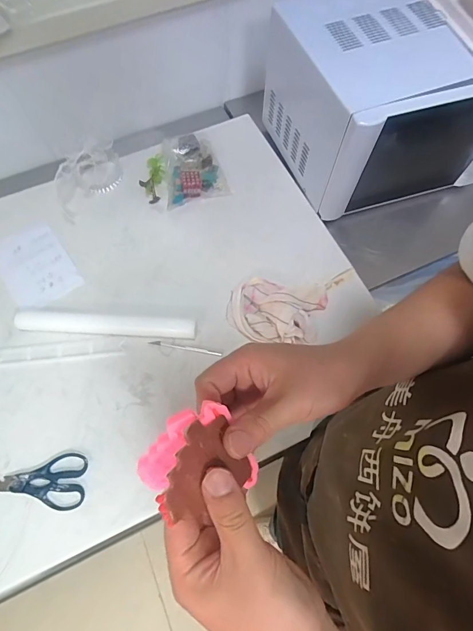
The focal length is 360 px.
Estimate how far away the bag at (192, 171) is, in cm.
80.4
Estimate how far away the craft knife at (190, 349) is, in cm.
65.4
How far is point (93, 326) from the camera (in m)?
0.642
